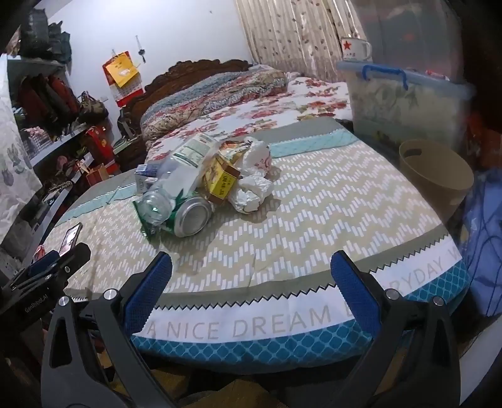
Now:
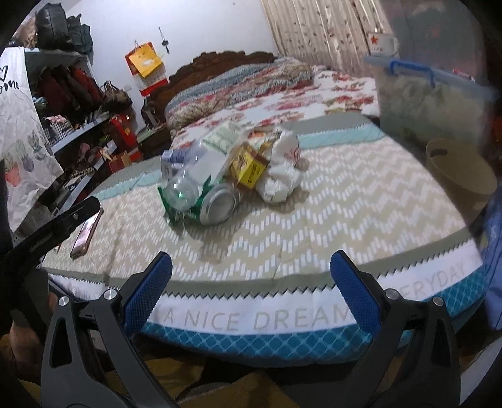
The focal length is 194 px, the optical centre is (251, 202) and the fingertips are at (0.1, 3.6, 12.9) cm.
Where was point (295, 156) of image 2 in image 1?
[266, 165]
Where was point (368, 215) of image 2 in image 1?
[340, 220]
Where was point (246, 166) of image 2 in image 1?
[217, 178]
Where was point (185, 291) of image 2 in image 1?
[165, 303]
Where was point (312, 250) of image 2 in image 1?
[285, 257]
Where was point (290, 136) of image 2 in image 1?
[260, 146]
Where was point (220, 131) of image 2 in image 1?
[191, 144]
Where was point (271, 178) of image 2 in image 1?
[242, 189]
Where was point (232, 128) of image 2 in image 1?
[204, 140]
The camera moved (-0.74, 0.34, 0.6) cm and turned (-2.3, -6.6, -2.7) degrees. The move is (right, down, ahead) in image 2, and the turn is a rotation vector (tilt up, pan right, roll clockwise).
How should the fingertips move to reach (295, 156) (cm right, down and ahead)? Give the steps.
Same point in image 1: (266, 165)
Lens distortion: small
With the camera's turn undone = (266, 165) rotated by (2.3, 6.6, 2.7) degrees = (291, 157)
Shift in x = 291 - 295 = -4 px, too small to triangulate
Estimated depth ~ 32.2 cm
Right of the camera ~ 7.7 cm
Down from the camera ~ -7.9 cm
Offset = (right, down, depth) - fingertips = (7.7, -7.9, 32.2) - (0.1, 3.6, 12.9) = (7.6, -11.5, 19.3) cm
If I closed now, would that point be between the fingertips? no
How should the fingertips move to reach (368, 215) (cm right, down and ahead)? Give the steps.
Same point in image 1: (340, 220)
Lens distortion: too large to triangulate
Estimated depth ~ 21.3 cm
Right of the camera ~ 14.9 cm
Down from the camera ~ 1.7 cm
Offset = (right, down, depth) - fingertips = (14.9, 1.7, 21.3) - (0.1, 3.6, 12.9) = (14.8, -1.9, 8.4) cm
If I closed now, would that point be between the fingertips? no
